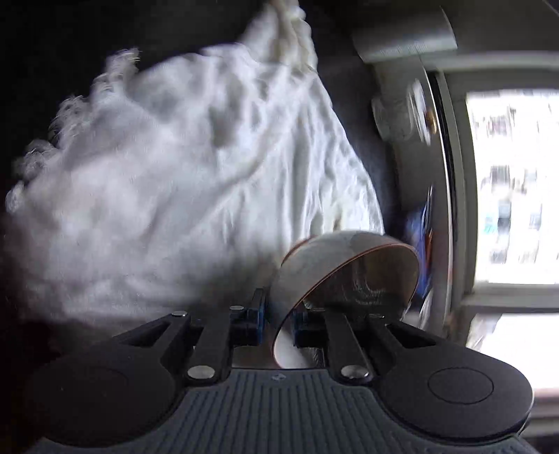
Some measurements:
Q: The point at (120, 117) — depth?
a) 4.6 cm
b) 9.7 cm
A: b) 9.7 cm
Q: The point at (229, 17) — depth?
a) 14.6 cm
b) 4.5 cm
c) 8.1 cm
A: a) 14.6 cm
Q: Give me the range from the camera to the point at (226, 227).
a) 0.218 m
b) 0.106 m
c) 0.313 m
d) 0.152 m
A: d) 0.152 m
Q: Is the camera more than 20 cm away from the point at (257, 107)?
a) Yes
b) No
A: b) No
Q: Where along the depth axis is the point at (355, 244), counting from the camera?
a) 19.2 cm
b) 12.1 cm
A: b) 12.1 cm
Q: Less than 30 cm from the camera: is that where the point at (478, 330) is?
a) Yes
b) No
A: b) No
